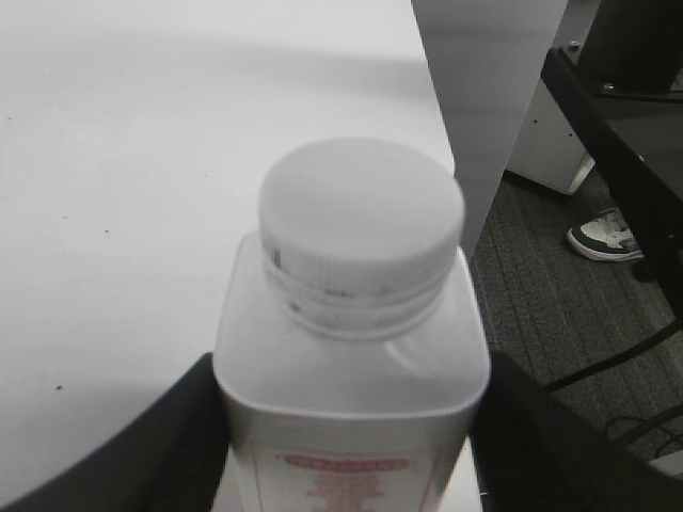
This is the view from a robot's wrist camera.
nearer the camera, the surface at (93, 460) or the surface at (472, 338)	surface at (93, 460)
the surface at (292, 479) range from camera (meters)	0.113
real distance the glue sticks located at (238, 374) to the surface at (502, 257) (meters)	not in frame
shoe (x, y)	(606, 234)
